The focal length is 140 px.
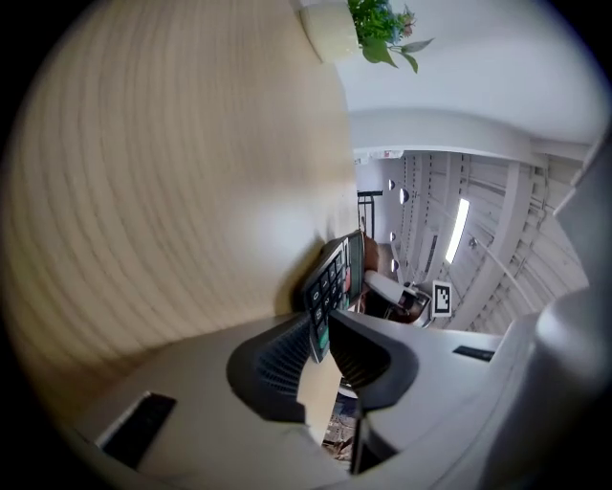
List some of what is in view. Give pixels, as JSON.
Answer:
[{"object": "calculator", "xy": [335, 278]}]

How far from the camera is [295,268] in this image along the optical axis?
0.374 feet

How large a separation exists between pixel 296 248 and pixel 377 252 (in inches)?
7.65

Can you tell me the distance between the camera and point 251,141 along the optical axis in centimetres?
6.4

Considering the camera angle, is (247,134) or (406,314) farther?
(406,314)

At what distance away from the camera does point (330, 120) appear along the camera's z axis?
8.45 inches

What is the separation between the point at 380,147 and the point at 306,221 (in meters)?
1.281

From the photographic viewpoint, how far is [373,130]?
89.1cm

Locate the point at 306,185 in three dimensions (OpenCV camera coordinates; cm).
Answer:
(-1.0, -5.3, 13.3)

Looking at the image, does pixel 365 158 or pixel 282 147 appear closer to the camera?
pixel 282 147

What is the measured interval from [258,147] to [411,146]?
1.391m

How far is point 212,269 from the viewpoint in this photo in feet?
0.154

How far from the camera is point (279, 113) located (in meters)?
0.082

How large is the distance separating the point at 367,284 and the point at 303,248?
160 mm

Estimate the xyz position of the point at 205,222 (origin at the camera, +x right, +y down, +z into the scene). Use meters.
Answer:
(-0.040, -0.007, 0.044)

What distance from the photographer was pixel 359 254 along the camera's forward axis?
0.666ft

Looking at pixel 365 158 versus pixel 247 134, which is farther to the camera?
pixel 365 158

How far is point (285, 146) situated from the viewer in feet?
0.308
